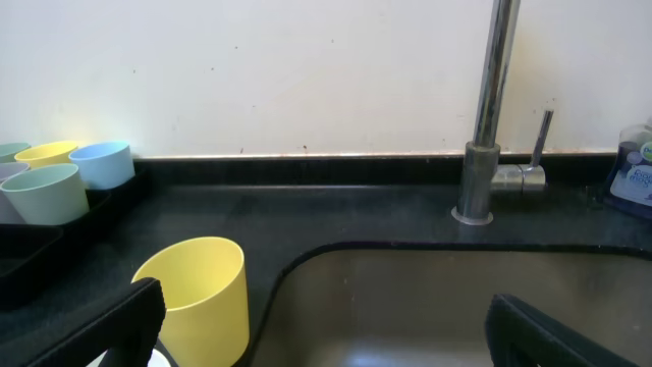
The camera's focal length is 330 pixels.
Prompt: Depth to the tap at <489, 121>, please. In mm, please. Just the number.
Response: 358

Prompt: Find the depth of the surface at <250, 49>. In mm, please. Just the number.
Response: 452

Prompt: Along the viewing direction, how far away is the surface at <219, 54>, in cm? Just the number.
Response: 45.9

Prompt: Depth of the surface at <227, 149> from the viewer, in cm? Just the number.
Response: 52.3

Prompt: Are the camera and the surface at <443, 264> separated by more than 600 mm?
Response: No

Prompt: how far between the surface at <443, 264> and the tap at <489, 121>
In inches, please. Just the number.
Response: 6.3

